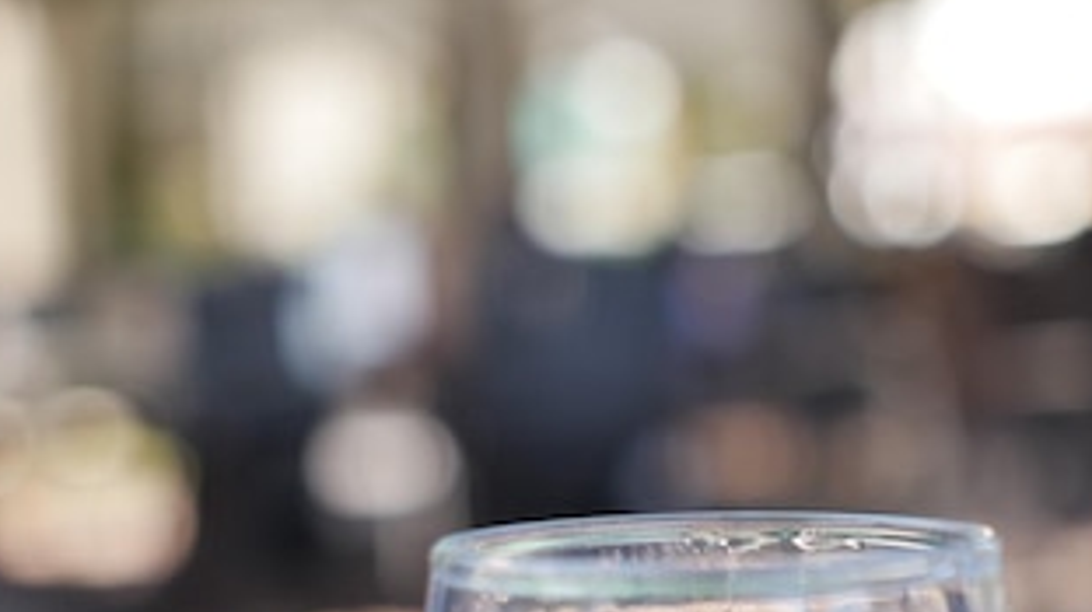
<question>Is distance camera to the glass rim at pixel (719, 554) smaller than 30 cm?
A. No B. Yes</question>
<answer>A.</answer>
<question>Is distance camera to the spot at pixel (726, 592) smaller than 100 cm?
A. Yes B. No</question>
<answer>A.</answer>
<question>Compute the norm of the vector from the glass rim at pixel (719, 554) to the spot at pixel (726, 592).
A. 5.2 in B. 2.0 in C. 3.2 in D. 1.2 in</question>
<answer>B.</answer>
